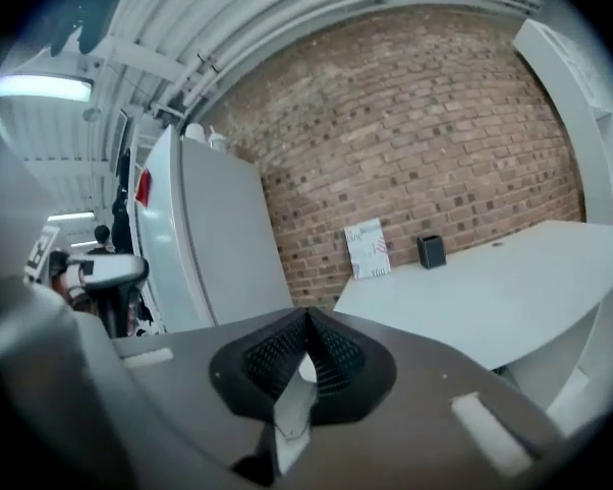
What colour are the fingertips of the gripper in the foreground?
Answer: The fingertips of the gripper are black.
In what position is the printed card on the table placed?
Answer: Upright, leaning against the wall
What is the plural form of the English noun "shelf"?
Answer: Shelves
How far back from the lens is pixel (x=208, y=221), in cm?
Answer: 50.1
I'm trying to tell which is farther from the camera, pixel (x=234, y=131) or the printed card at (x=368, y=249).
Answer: pixel (x=234, y=131)
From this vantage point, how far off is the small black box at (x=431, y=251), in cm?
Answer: 50.0
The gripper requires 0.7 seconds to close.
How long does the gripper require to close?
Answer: 0.7 seconds
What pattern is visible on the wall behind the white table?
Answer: A brick pattern
